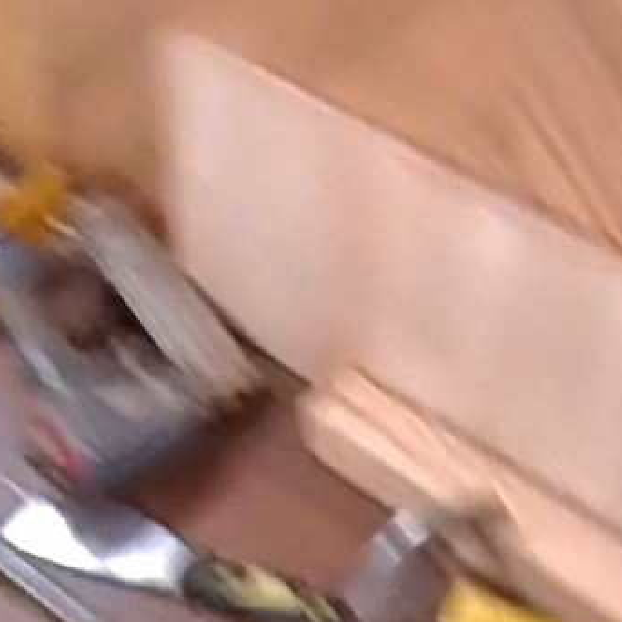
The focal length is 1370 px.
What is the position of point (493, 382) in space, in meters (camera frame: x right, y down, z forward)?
(0.099, 0.039, 0.739)

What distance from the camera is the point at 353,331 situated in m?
0.793

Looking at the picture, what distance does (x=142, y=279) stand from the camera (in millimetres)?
881

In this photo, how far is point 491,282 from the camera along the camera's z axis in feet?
2.286

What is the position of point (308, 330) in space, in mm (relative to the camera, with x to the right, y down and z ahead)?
(-1, 12, 817)

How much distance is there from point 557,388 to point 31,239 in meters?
0.358

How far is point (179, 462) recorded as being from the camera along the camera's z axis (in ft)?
2.717

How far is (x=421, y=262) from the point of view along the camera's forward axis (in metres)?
0.730

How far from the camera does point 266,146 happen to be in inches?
30.29

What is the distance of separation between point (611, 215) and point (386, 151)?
0.131 meters

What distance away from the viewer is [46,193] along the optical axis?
91.3 centimetres

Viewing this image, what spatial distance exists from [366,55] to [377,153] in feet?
0.172

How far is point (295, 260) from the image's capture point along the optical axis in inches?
31.48

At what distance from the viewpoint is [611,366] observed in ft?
2.216

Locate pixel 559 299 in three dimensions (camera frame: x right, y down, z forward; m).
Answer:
(0.123, -0.006, 0.673)
